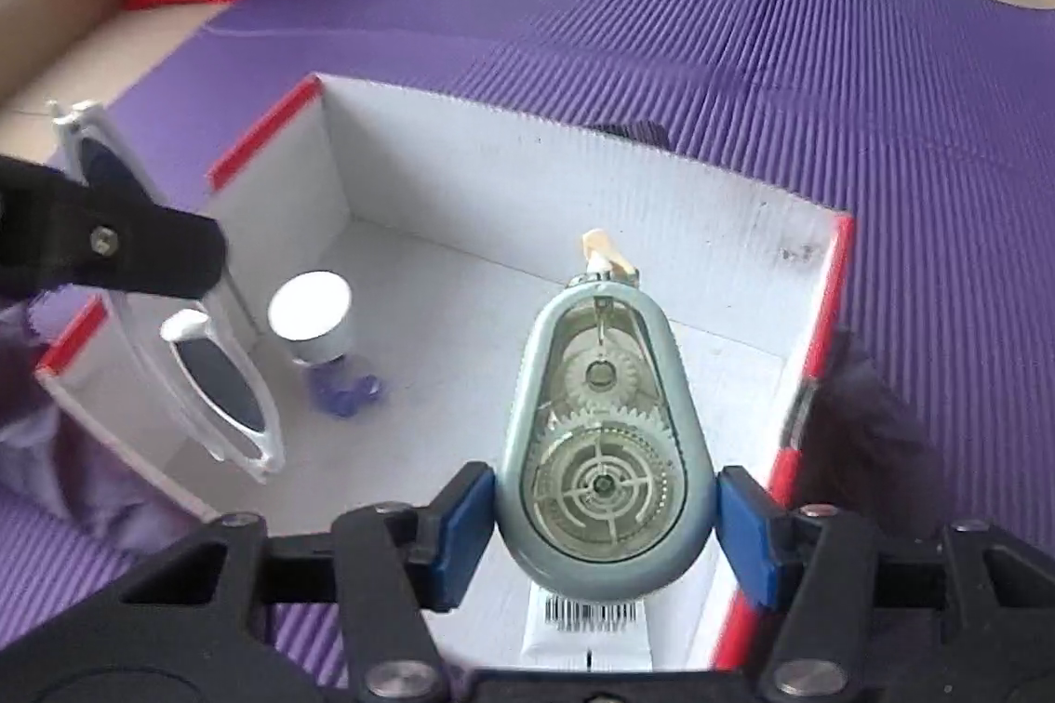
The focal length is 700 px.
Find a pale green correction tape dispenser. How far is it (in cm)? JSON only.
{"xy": [600, 427], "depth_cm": 13.9}
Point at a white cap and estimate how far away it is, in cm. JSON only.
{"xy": [311, 316], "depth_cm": 28.4}
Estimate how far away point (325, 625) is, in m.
0.27
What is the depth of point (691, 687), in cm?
5.7
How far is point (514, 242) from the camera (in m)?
0.38
